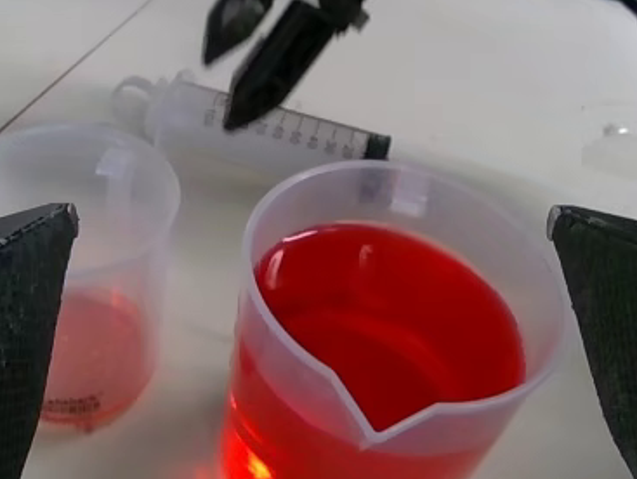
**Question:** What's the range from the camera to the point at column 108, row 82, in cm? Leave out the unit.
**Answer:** 40.6

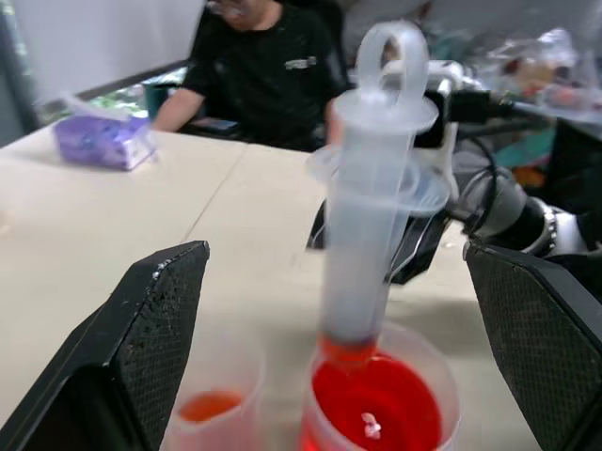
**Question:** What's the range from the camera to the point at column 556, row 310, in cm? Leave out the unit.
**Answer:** 6.6

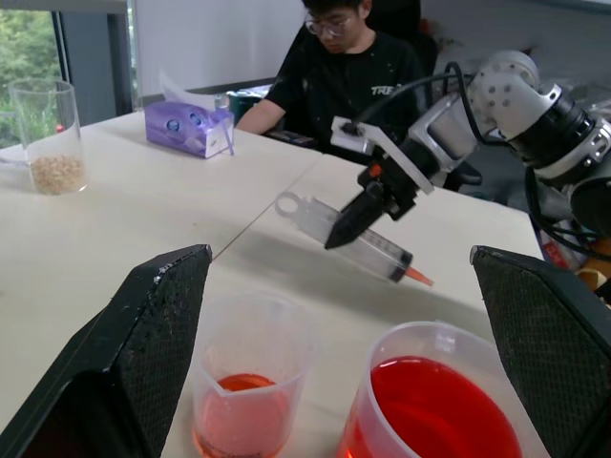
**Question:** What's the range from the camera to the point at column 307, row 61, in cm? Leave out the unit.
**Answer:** 109.9

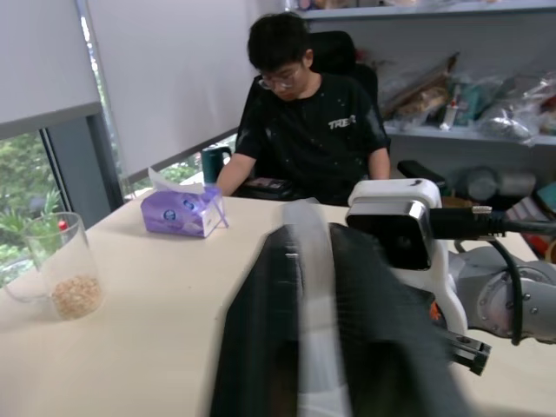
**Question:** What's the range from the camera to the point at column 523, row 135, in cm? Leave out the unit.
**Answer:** 126.5

